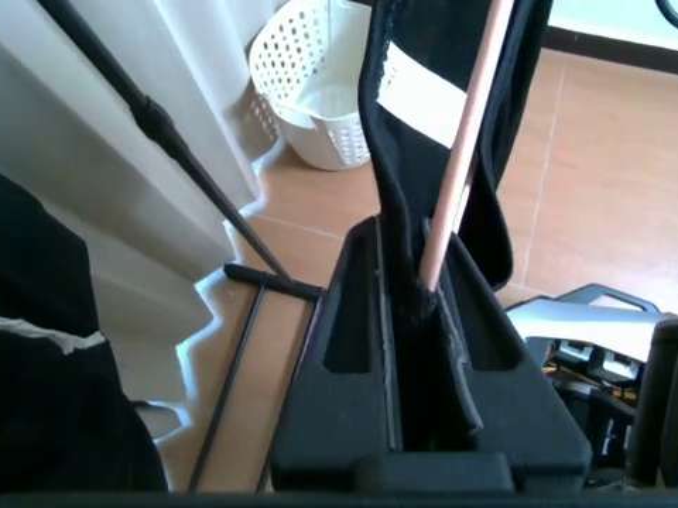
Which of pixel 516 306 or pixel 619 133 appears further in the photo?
pixel 619 133

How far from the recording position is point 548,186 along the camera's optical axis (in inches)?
51.86

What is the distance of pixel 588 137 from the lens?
4.433 ft

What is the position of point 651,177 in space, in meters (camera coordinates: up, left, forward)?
(0.226, -0.916, 1.280)

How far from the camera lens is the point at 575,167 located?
1.32m

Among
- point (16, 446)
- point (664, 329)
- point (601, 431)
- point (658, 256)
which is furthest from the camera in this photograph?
point (658, 256)

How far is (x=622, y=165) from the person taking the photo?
4.282ft

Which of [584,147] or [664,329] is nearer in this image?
[664,329]

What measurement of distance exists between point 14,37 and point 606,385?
3.761 ft

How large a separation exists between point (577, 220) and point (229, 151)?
97.5 centimetres

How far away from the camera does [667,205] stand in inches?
49.01

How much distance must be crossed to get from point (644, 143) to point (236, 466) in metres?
1.48

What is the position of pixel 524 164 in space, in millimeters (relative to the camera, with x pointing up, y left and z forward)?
(272, -562, 1352)

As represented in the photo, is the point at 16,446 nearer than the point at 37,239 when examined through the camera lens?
Yes

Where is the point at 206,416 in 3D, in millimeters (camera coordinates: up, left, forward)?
(-428, 345, 1223)

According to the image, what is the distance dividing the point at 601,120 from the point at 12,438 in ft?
5.12

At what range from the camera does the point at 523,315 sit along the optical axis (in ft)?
3.12

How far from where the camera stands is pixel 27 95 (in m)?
0.59

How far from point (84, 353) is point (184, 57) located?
0.61 meters

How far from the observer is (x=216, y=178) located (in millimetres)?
1174

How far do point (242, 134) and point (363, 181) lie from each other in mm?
394

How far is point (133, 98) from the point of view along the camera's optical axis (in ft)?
1.55

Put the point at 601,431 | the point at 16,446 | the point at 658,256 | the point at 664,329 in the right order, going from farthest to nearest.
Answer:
the point at 658,256 > the point at 601,431 > the point at 664,329 > the point at 16,446
